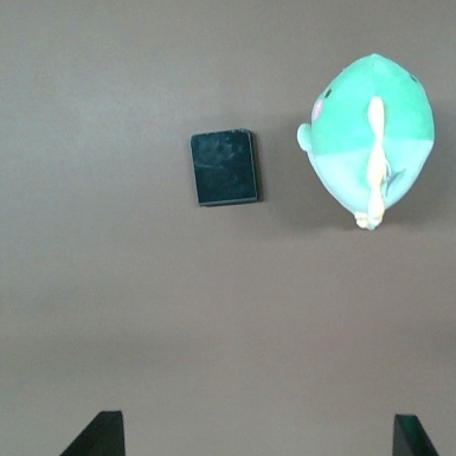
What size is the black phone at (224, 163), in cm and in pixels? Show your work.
Physical size ≈ 8.3 cm
Opposite edges: (220, 132), (229, 203)
Size in pixels = √((229 − 220)² + (203 − 132)²) = 72 px
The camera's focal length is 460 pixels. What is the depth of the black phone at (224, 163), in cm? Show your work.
Depth = focal length × physical size ÷ size in pixels = 460 × 8.3 ÷ 72 = 53.0 cm
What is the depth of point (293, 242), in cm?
55.6
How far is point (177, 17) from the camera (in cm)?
52.1
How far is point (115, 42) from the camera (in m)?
0.53
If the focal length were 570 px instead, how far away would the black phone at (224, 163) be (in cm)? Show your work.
Depth = focal length × physical size ÷ size in pixels = 570 × 8.3 ÷ 72 = 65.7 cm
